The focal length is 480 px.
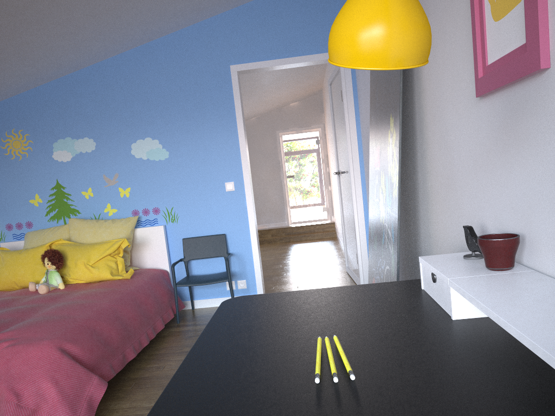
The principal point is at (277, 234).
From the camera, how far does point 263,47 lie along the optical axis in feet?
13.6

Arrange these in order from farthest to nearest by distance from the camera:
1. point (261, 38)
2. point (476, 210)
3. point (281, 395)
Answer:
point (261, 38) → point (476, 210) → point (281, 395)

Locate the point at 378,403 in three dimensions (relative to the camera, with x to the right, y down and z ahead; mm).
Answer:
(161, 269, 765)

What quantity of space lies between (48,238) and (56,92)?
1315mm

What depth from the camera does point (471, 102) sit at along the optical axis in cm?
142

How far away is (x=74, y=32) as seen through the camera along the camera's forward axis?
3515 mm

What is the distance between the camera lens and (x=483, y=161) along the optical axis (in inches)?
54.1

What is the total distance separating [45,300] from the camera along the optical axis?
10.7 feet

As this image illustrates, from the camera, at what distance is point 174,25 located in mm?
4033

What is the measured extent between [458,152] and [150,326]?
8.57 ft

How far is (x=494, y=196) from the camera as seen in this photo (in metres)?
1.32

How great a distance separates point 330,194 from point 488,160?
9.45 m

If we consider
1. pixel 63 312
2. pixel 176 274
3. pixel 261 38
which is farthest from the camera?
pixel 176 274

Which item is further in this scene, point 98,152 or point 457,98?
point 98,152

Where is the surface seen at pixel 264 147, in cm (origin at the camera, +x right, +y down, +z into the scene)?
(-30, -195, 1070)

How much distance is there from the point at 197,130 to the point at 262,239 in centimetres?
620

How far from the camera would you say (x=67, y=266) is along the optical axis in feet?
12.4

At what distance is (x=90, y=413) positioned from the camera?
7.62 ft

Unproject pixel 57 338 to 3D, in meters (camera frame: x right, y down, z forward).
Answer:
(-1.15, 0.54, 2.50)

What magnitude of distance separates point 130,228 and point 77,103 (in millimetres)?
1236

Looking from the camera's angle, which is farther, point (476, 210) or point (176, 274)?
point (176, 274)

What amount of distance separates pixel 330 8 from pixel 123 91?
1.95 meters
